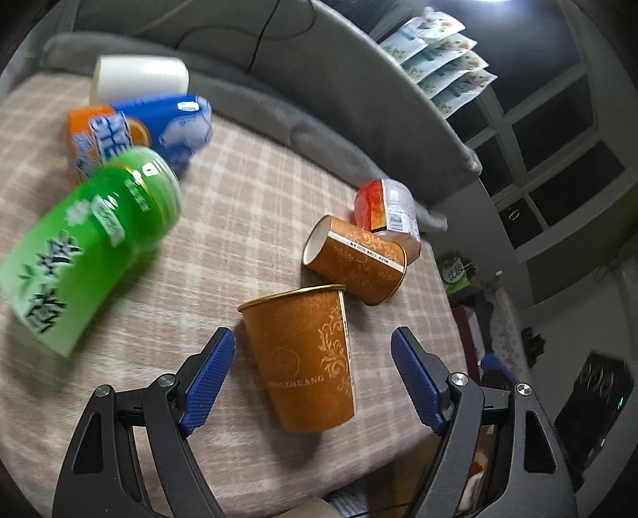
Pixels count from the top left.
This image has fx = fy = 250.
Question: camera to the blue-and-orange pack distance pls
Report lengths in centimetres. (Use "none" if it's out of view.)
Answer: 11.3 cm

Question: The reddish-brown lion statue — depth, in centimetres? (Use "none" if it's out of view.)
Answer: none

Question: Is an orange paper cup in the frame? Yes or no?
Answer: Yes

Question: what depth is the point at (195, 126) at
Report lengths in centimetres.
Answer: 15.3 cm

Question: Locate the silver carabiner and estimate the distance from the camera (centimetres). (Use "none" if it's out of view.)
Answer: none

